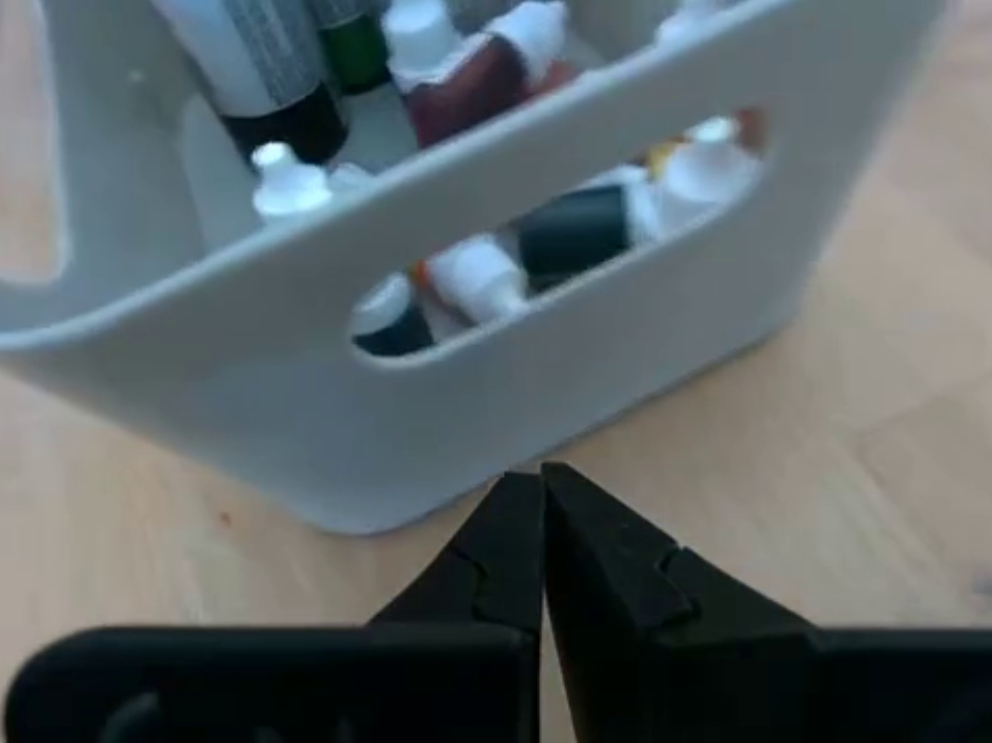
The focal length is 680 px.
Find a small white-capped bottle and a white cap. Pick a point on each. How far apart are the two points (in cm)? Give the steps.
Small white-capped bottle: pixel (478, 277), depth ≈ 13.8 cm
White cap: pixel (293, 191), depth ≈ 12.7 cm
Difference in the image plane ≈ 3.8 cm
Depth difference = 13.8 - 12.7 = 1.1 cm
Total distance = √(difference in the image plane² + depth difference²) = √(3.8² + 1.1²) = 4.0 cm
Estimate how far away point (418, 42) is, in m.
0.149
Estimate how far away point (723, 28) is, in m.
0.073
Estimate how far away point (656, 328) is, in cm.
11.7
